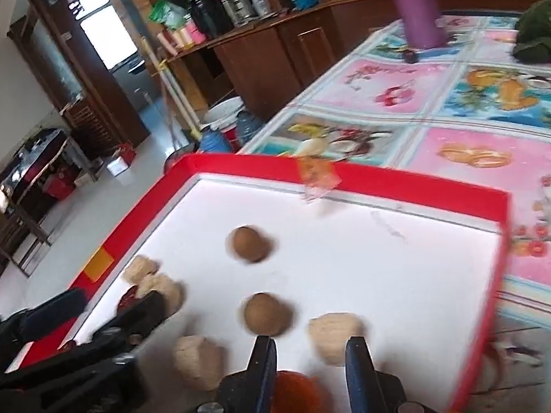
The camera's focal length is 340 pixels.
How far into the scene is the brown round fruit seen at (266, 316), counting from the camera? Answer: 6.5 in.
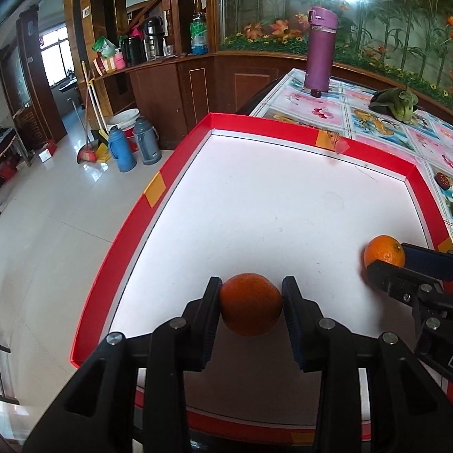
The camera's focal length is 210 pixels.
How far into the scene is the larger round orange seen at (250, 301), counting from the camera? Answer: 3.7 in.
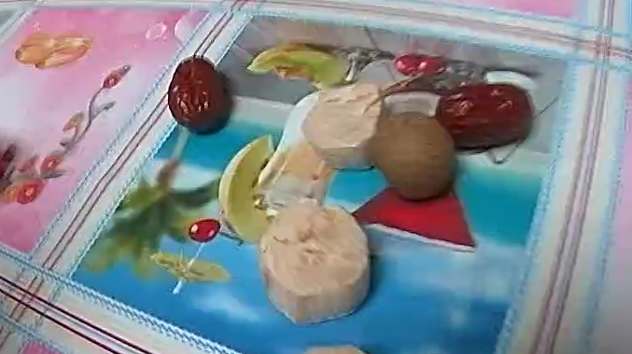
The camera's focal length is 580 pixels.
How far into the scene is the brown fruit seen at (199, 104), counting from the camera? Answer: 7.1 in.
